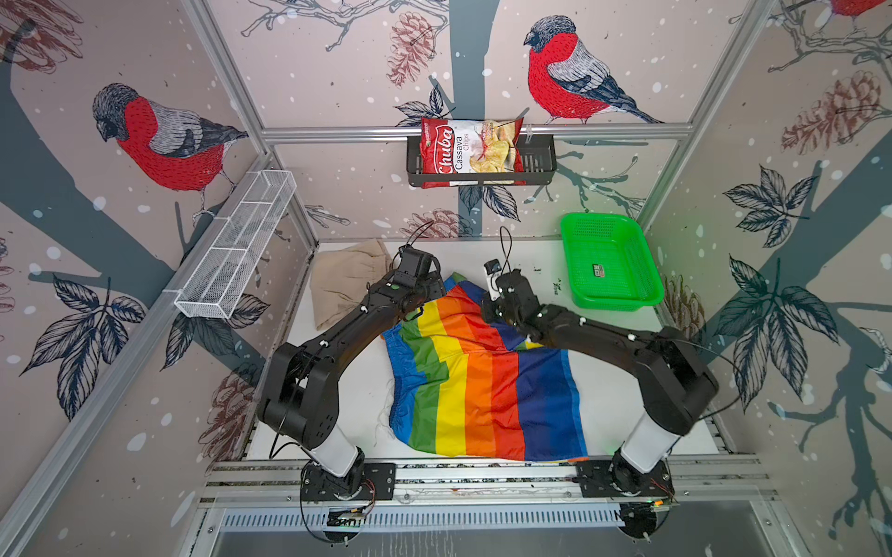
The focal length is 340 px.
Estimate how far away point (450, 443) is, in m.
0.767
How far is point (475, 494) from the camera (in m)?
0.728
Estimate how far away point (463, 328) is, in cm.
97.0
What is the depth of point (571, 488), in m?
0.732
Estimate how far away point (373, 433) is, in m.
0.808
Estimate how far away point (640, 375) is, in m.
0.477
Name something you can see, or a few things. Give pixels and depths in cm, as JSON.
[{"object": "beige drawstring shorts", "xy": [349, 268], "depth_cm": 111.3}, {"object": "aluminium mounting rail", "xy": [532, 482], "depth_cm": 75.6}]
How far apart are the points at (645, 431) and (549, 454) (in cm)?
27.6
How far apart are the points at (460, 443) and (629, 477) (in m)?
0.345
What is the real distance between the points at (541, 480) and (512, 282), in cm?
45.7
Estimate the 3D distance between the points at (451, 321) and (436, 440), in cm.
31.1
